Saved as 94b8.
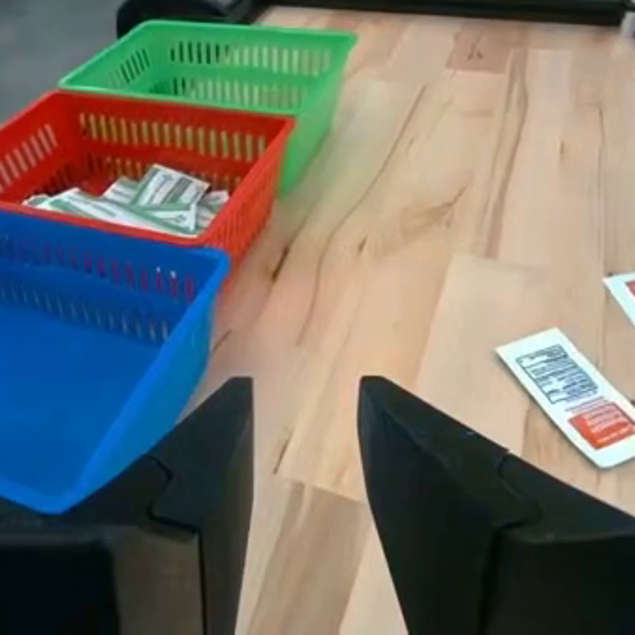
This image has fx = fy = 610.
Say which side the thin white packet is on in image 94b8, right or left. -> Right
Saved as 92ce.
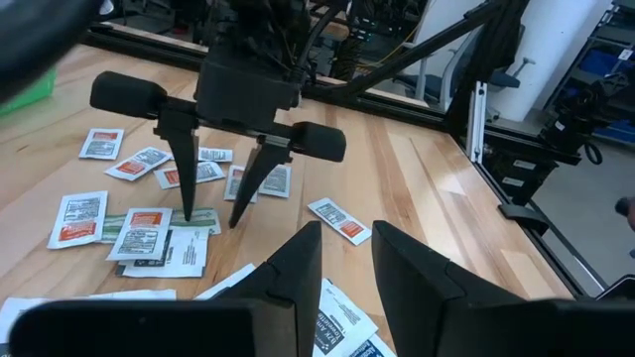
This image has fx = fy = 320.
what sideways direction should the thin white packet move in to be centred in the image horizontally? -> Right
